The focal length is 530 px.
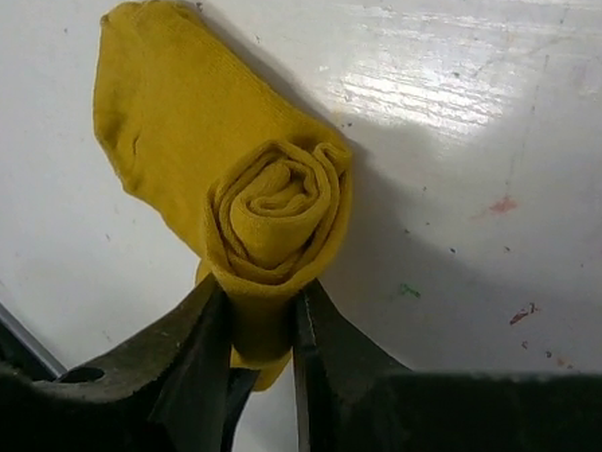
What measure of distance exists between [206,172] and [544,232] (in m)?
0.10

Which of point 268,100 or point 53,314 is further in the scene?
point 53,314

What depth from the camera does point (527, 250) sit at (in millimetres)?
119

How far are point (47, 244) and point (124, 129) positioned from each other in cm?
17.1

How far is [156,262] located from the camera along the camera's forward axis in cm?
23.6

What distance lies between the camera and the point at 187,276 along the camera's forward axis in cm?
22.3

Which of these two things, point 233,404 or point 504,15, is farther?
point 233,404

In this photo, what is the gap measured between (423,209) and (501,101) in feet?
0.11

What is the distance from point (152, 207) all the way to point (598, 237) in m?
0.17

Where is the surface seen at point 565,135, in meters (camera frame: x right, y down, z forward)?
(0.051, -0.018, 0.104)

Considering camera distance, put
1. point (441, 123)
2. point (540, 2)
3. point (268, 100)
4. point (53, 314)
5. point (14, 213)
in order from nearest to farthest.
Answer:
point (540, 2) < point (441, 123) < point (268, 100) < point (14, 213) < point (53, 314)

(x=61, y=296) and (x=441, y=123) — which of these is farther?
(x=61, y=296)

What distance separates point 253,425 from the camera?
0.775 feet

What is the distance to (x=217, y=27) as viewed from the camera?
0.15 m

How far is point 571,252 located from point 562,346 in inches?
0.95

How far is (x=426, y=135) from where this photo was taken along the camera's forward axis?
12.3 centimetres

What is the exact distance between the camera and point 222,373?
13.6cm

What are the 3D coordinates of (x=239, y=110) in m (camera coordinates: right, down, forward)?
(-0.018, -0.033, 0.150)

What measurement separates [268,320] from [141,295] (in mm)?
145

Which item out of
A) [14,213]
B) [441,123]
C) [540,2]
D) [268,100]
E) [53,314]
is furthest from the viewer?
[53,314]

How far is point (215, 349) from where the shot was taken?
12.4 cm

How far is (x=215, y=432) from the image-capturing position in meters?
0.13

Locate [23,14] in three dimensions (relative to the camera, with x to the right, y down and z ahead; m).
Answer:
(-0.126, -0.096, 0.231)
